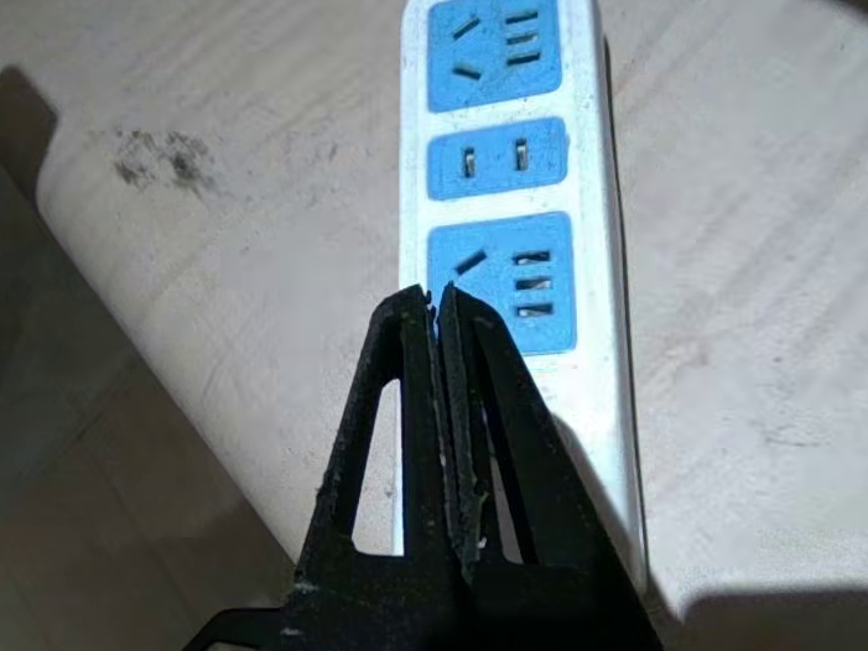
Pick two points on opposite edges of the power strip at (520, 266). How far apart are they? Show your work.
Actual span ~ 5.2 cm
Endpoints: (398, 276), (622, 259)
Apparent span = sqrt((622 - 398)**2 + (276 - 259)**2) = 225 px
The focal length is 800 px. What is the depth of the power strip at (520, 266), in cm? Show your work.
Distance from the camera = focal length * actual span / apparent span = 800 * 5.2 / 225 = 18.5 cm
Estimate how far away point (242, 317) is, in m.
0.243
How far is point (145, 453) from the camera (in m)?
1.180
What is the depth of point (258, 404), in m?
0.230
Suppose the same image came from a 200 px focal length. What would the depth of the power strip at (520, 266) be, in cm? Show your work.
Distance from the camera = focal length * actual span / apparent span = 200 * 5.2 / 225 = 4.6 cm
